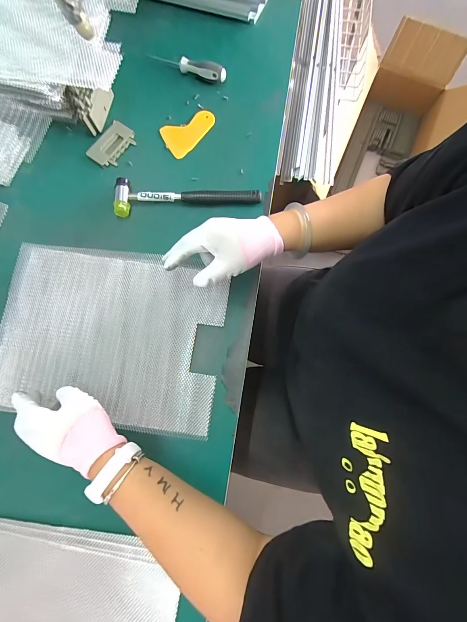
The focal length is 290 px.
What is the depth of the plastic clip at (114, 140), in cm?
52.1
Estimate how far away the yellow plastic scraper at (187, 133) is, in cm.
52.9
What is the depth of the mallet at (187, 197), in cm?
49.4
